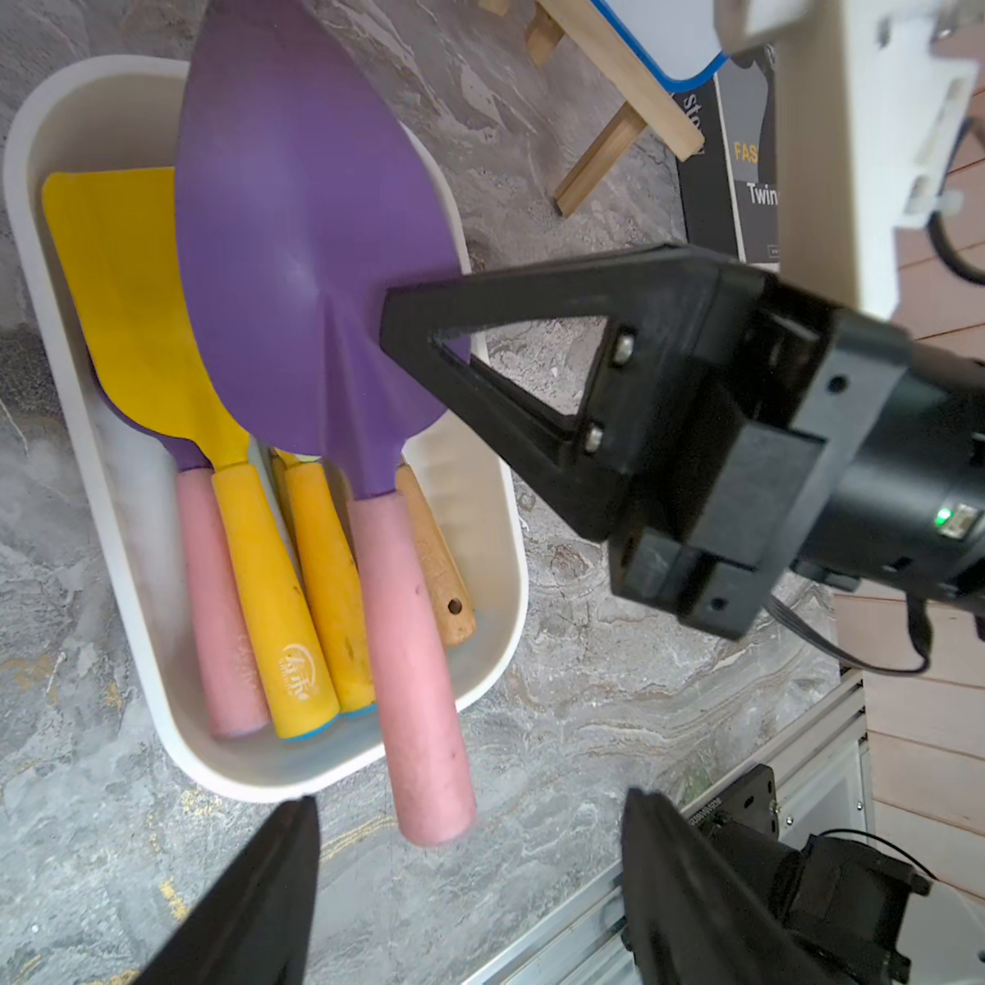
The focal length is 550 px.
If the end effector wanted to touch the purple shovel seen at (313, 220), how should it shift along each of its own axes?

Left: 3.7 cm, up: 8.5 cm, forward: 8.0 cm.

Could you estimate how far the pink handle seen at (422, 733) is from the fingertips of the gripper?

6.0 cm.

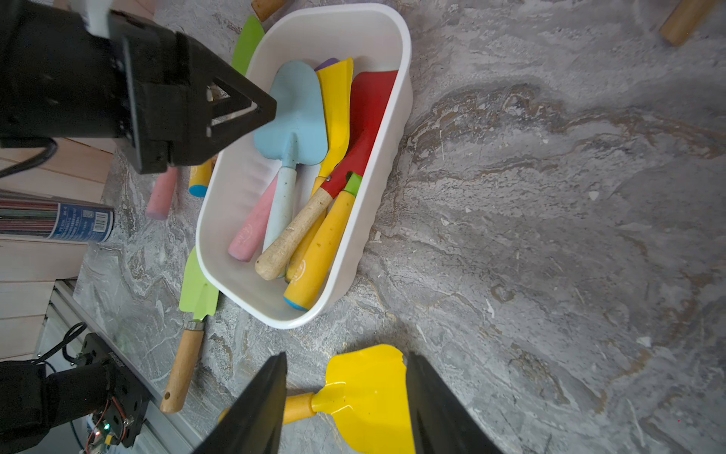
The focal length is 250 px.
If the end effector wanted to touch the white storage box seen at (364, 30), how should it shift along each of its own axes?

Right: 1.1 cm, up: 12.8 cm, forward: 19.4 cm.

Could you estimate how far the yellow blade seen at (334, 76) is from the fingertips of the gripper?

22.7 cm.

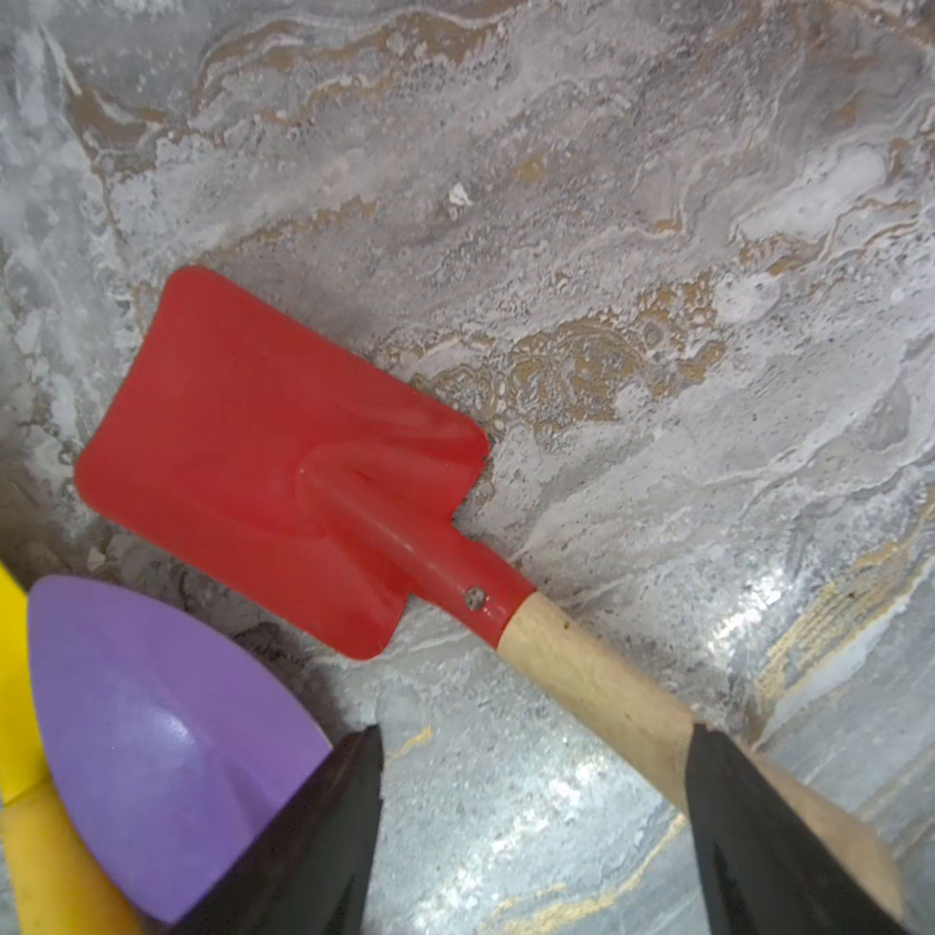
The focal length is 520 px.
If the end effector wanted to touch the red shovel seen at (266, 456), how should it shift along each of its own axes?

Left: 7.5 cm, up: 2.6 cm, forward: 6.4 cm.

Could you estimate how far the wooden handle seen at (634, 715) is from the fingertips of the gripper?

2.9 cm.

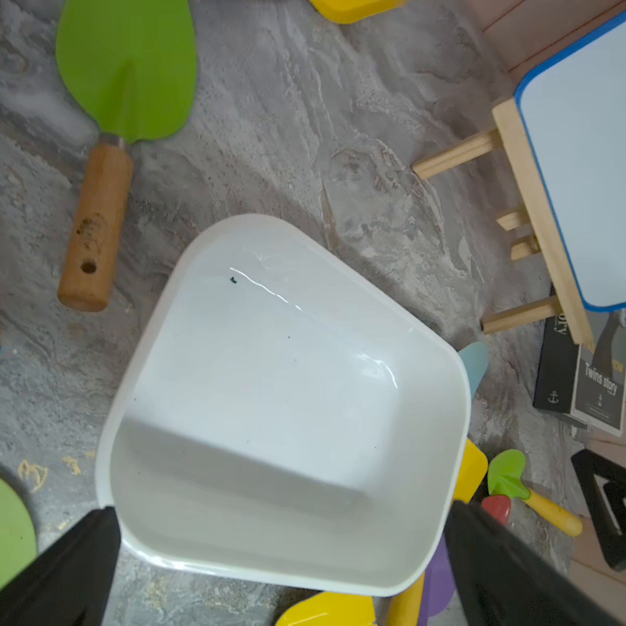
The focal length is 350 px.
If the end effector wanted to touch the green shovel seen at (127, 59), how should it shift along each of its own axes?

Left: 8.7 cm, up: 12.1 cm, forward: 17.4 cm.

